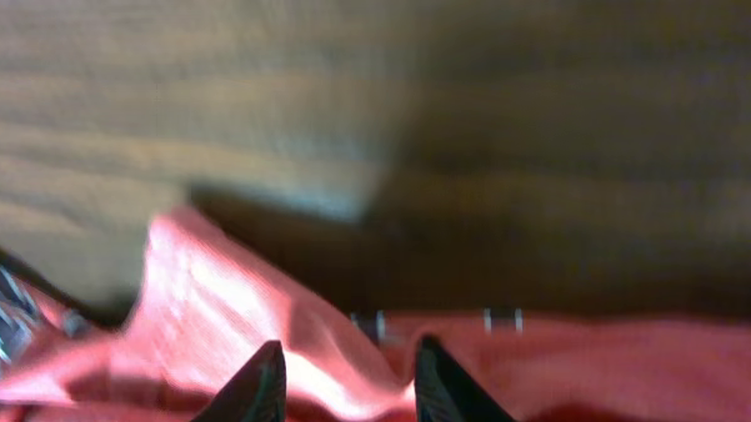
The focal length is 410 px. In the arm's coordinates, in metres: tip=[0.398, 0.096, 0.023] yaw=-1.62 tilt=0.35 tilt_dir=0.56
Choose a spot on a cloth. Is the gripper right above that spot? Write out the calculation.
Cloth: pixel (619, 382)
Where the gripper would land: (362, 335)
Gap right in the picture ≈ 0.069 m
Gap up in the picture ≈ -0.010 m
Picture right, in the arm's axes = (cos(yaw), sin(yaw)) = (cos(-1.62), sin(-1.62)) = (-0.049, -0.999)
Picture up, in the arm's axes = (-sin(yaw), cos(yaw)) = (0.999, -0.049)
Move = gap right × picture right + gap up × picture up = 0.069 × (-0.049, -0.999) + (-0.010) × (0.999, -0.049) = (-0.013, -0.068) m
Goal = tip + move = (0.398, 0.096) + (-0.013, -0.068) = (0.385, 0.028) m
Length of the move = √((-0.013)² + (-0.068)²) = 0.069 m
Lined up (within 0.02 m)? 0.069 ≥ 0.02, so no
